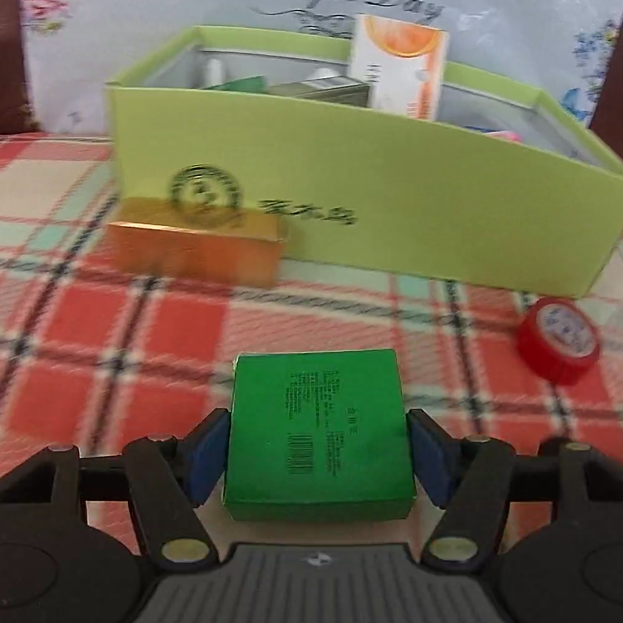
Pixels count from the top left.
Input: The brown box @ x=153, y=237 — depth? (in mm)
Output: It's 198 mm away.
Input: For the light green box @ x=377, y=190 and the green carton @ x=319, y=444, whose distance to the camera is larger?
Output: The light green box lies farther out.
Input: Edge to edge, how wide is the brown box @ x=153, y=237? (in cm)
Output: I'd say 3.5 cm.
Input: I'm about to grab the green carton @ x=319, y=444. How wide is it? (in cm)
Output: Just about 5.4 cm.
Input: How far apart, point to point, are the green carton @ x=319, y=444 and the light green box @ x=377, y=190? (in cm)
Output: Just about 12.3 cm.
